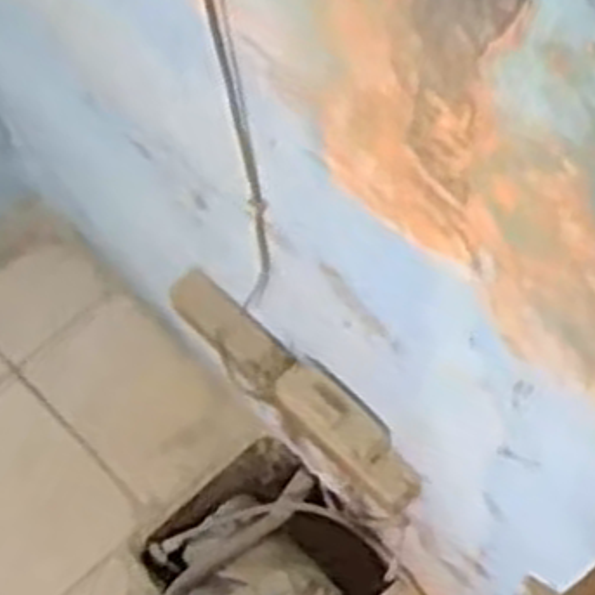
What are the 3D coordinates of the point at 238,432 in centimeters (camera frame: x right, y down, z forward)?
(-8.5, 19.7, 189.1)

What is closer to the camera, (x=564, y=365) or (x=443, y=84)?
(x=443, y=84)

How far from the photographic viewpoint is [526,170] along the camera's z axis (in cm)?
69.3

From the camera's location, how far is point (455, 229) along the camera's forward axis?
823mm

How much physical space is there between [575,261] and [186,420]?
3.993 feet

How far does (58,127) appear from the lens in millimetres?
1825

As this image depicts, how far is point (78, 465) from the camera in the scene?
1.794 meters

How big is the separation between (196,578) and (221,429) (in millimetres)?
284

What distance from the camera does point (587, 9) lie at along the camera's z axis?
1.786ft

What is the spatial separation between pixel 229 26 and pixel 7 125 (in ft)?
3.139

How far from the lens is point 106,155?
182.3cm

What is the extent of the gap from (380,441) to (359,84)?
558mm

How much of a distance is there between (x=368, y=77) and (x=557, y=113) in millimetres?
173

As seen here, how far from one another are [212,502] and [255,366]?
41.1cm

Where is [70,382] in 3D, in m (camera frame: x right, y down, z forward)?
(-0.319, 0.121, 1.866)

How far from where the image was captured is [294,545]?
5.615 feet

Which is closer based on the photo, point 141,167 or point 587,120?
point 587,120

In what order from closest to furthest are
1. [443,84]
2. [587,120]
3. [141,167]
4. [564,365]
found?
[587,120]
[443,84]
[564,365]
[141,167]

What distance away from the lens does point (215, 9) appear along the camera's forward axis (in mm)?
894

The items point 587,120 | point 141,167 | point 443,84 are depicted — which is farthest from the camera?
point 141,167

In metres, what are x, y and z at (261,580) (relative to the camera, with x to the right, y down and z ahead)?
(-0.045, 0.351, 1.604)

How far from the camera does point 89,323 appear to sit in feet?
6.252
